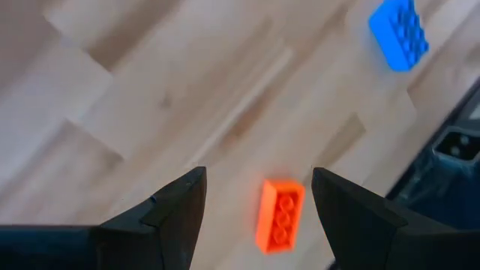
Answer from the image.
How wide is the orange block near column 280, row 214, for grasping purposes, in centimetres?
Probably around 3.9 centimetres.
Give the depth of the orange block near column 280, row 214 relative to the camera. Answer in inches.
The depth is 8.9 inches.
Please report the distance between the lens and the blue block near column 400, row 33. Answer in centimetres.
22.6 centimetres, roughly.
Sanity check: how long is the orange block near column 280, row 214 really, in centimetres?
Looks like 7.1 centimetres.
